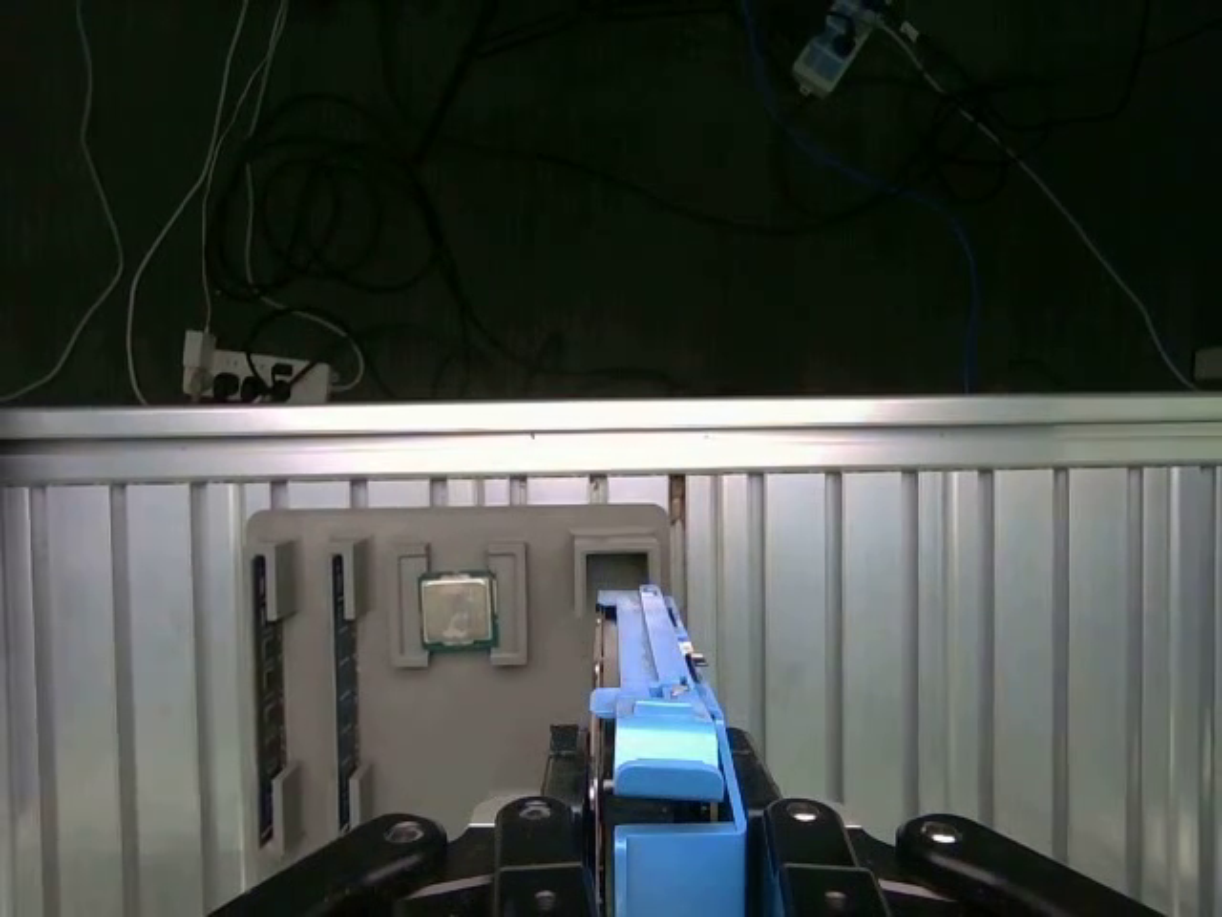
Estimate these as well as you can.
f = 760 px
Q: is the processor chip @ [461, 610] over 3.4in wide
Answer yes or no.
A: no
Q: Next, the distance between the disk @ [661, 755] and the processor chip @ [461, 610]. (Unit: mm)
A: 256
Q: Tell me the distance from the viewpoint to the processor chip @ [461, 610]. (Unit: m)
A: 0.359
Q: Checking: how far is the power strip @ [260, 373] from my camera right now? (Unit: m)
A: 1.198
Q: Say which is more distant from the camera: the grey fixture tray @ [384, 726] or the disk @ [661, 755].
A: grey fixture tray
